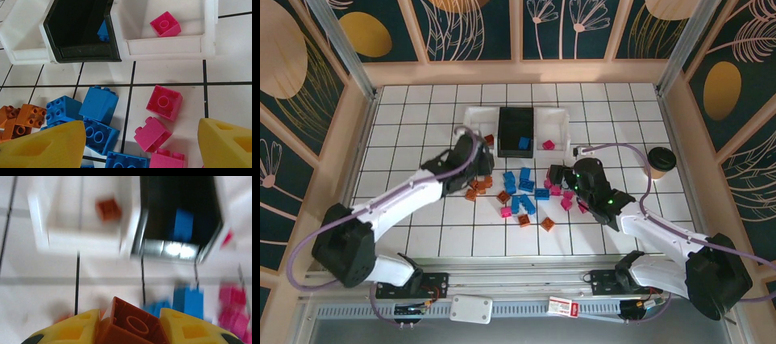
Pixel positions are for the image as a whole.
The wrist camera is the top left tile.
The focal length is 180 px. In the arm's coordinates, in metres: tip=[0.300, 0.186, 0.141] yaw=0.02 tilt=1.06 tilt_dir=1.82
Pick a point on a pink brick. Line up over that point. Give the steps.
Pink brick: at (165, 24)
Spot straight below the gripper: (185, 152)
Offset right in the image ≈ 0.000 m
Offset up in the image ≈ 0.164 m
Image right, in the arm's axes = (cos(yaw), sin(yaw)) = (cos(0.02), sin(0.02)) = (1.000, 0.020)
Image up, in the arm's axes = (-sin(yaw), cos(yaw)) = (-0.020, 1.000)
Move = offset right · image right + offset up · image up = 0.000 · (1.000, 0.020) + 0.164 · (-0.020, 1.000) = (-0.003, 0.164) m
Goal = tip + move = (0.300, 0.186) + (-0.003, 0.164) = (0.297, 0.350) m
Distance to move = √((-0.003)² + 0.164²) = 0.164 m
Already lined up (within 0.02 m)? 0.164 ≥ 0.02, so no
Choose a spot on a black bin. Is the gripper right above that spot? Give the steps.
Black bin: at (77, 1)
Spot straight below the gripper: (185, 152)
Offset right in the image ≈ -0.149 m
Offset up in the image ≈ 0.251 m
Image right, in the arm's axes = (cos(yaw), sin(yaw)) = (cos(0.02), sin(0.02)) = (1.000, 0.020)
Image up, in the arm's axes = (-sin(yaw), cos(yaw)) = (-0.020, 1.000)
Move = offset right · image right + offset up · image up = -0.149 · (1.000, 0.020) + 0.251 · (-0.020, 1.000) = (-0.154, 0.248) m
Goal = tip + move = (0.300, 0.186) + (-0.154, 0.248) = (0.146, 0.434) m
Distance to move = √((-0.154)² + 0.248²) = 0.292 m
Lined up (within 0.02 m)? 0.292 ≥ 0.02, so no
